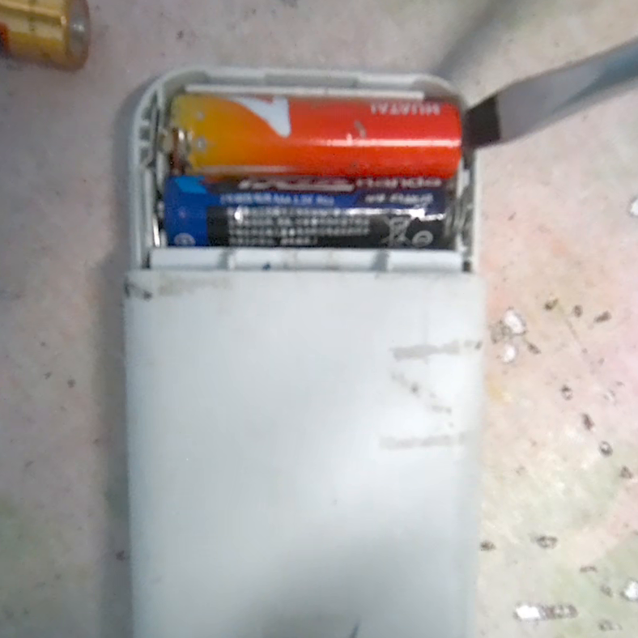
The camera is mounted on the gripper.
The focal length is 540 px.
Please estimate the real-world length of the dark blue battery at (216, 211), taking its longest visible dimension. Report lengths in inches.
1.6in
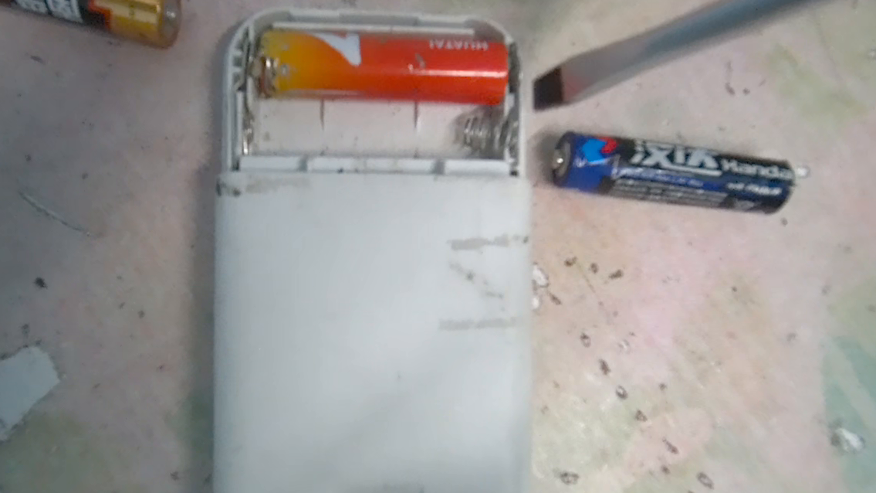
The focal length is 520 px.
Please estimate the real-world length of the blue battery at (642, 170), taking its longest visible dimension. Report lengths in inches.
1.8in
